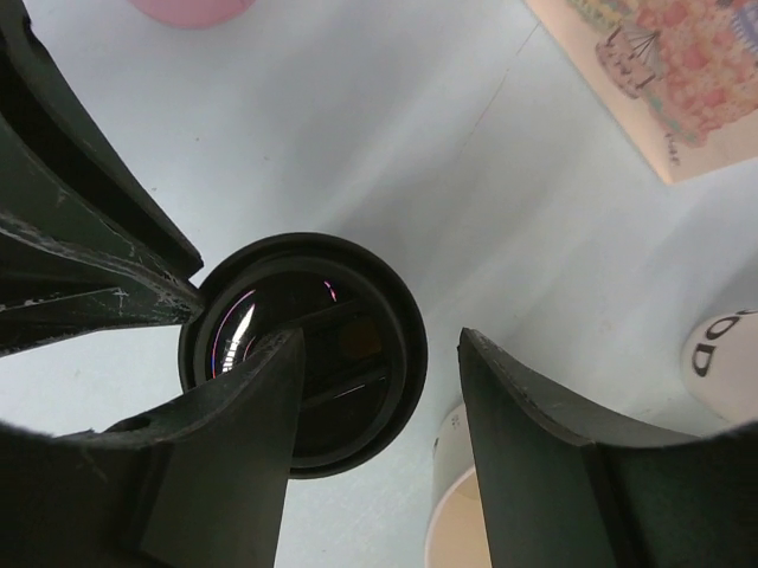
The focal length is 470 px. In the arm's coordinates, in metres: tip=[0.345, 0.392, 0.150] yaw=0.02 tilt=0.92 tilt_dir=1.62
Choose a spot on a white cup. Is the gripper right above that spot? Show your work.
White cup: at (719, 357)
Spot straight below the gripper: (380, 339)
Offset right in the picture ≈ 0.171 m
Offset up in the picture ≈ -0.016 m
Picture right, in the arm's axes = (cos(yaw), sin(yaw)) = (cos(0.02), sin(0.02)) = (1.000, 0.020)
Picture up, in the arm's axes = (-sin(yaw), cos(yaw)) = (-0.020, 1.000)
Move = offset right × picture right + offset up × picture up = 0.171 × (1.000, 0.020) + (-0.016) × (-0.020, 1.000) = (0.171, -0.013) m
Target = tip + move = (0.345, 0.392) + (0.171, -0.013) = (0.516, 0.379) m
Distance to move = √(0.171² + (-0.013)²) = 0.171 m
Lined up (within 0.02 m)? 0.171 ≥ 0.02, so no
